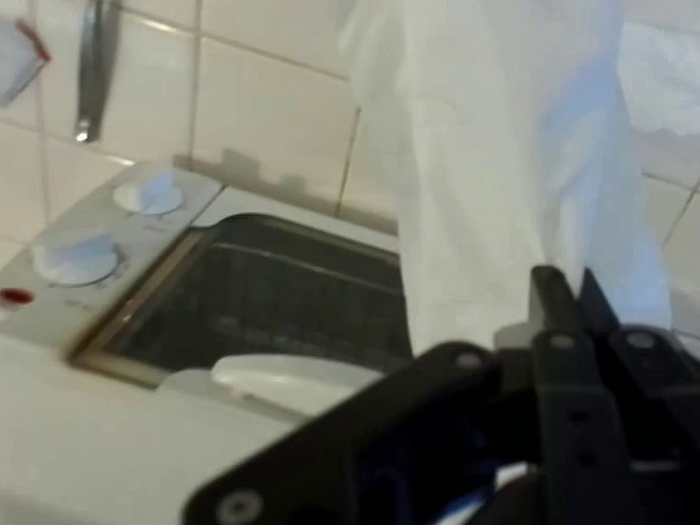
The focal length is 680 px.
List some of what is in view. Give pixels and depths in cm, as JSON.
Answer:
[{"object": "toaster oven", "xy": [166, 459], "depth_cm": 35.8}]

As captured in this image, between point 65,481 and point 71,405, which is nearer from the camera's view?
point 71,405

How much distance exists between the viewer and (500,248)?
169mm

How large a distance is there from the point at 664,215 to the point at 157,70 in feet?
1.154

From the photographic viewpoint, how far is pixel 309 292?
426 mm

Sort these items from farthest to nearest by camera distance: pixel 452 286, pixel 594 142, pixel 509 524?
pixel 452 286 > pixel 594 142 > pixel 509 524

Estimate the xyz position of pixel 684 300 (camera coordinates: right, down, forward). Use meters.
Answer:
(0.237, 0.027, 0.455)

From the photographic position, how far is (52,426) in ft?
1.205

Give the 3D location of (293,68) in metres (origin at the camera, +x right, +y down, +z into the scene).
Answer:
(-0.035, -0.125, 0.441)

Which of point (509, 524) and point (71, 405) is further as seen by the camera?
point (71, 405)

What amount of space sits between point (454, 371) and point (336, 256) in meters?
0.327

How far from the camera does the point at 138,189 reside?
17.19 inches

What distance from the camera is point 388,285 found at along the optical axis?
0.425m

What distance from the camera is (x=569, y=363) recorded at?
0.381 ft

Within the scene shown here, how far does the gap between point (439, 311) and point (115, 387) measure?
0.673 feet

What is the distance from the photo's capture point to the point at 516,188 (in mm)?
164

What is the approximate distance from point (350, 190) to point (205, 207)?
9.7cm

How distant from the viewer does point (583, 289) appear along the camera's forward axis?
14.8cm
